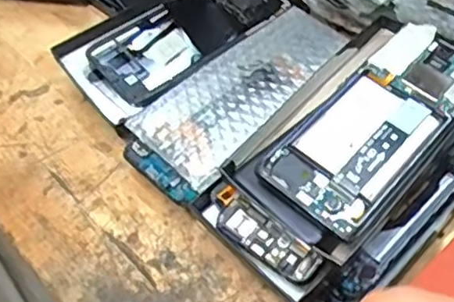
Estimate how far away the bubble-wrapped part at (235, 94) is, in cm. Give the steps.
Endpoints: (304, 11), (146, 176)
Real size ≈ 17.3 cm
Size in pixels = √((304 - 146)² + (176 - 11)²) = 228 px
Focal length ≈ 630 px
Distance = focal length · real size / size in pixels = 630 · 17.3 / 228 = 47.8 cm
